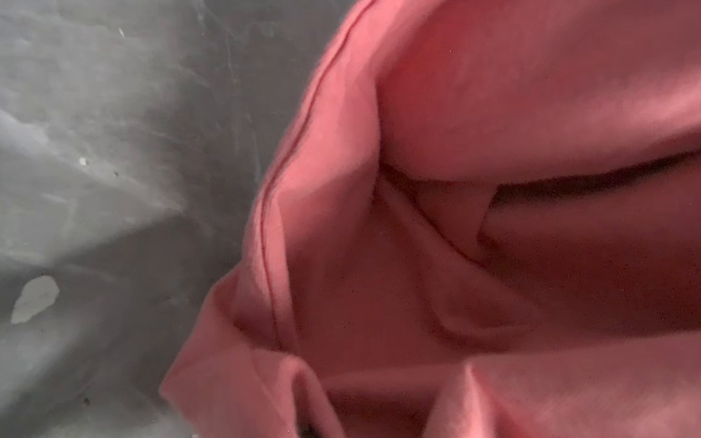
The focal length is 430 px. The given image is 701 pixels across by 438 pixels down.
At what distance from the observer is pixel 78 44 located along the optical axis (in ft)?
0.394

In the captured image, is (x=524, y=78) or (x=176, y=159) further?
(x=176, y=159)

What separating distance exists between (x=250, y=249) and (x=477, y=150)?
0.075 metres

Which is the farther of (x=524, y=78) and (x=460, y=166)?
(x=460, y=166)

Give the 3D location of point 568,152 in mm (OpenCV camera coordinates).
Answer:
(58, -17, 124)

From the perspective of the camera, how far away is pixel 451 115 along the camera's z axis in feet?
0.445

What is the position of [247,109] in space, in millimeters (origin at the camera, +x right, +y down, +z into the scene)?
(-42, -41, 169)

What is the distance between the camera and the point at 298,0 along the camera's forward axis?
197 millimetres

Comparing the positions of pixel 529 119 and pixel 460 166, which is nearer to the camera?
pixel 529 119

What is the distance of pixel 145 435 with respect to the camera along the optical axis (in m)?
0.127

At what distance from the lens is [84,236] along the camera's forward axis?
0.386 feet

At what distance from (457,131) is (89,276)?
0.385ft

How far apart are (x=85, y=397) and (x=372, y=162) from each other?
0.360 ft

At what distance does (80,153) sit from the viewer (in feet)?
0.388

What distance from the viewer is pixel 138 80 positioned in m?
0.134

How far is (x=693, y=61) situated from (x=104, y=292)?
156 millimetres

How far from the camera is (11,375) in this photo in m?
0.102

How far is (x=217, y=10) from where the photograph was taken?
0.527ft

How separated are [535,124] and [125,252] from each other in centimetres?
12.4

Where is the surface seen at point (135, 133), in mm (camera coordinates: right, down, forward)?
(-70, -26, 132)

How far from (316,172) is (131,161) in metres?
0.060
